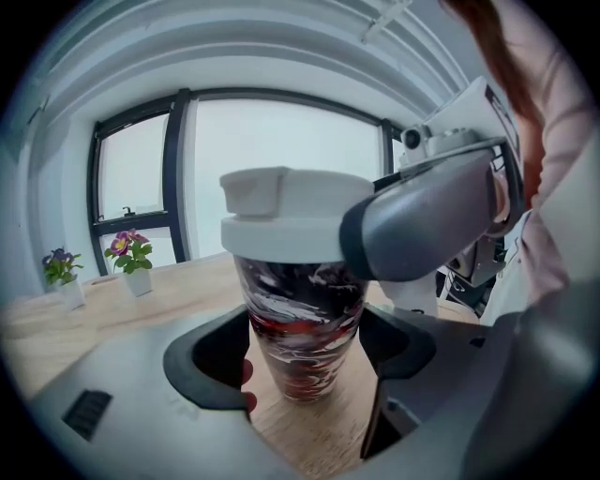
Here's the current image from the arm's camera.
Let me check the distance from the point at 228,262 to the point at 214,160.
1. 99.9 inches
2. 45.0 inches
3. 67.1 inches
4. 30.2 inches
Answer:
4. 30.2 inches
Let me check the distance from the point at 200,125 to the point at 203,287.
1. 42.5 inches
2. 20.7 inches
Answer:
1. 42.5 inches
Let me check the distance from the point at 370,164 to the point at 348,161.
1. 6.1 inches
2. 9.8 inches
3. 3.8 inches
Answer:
2. 9.8 inches
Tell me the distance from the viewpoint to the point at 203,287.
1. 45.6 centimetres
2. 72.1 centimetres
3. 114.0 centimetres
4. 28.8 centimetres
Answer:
4. 28.8 centimetres
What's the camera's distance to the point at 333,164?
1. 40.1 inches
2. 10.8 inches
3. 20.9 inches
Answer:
1. 40.1 inches
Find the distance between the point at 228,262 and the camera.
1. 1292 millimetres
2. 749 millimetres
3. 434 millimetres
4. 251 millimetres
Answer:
3. 434 millimetres
